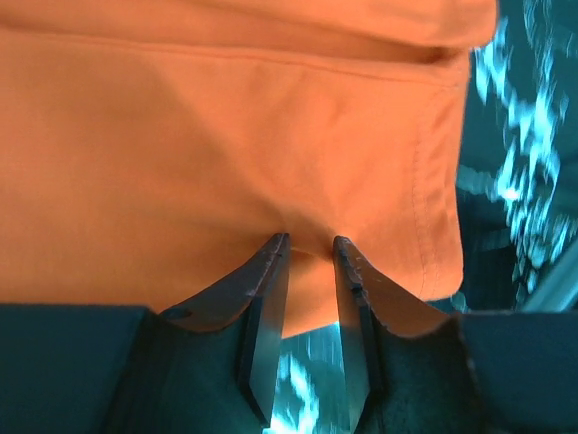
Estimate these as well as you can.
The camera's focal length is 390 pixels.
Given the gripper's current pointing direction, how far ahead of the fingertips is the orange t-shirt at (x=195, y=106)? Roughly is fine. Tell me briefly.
About 24 millimetres.
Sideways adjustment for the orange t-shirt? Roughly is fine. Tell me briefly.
Estimate: 37 millimetres to the left.
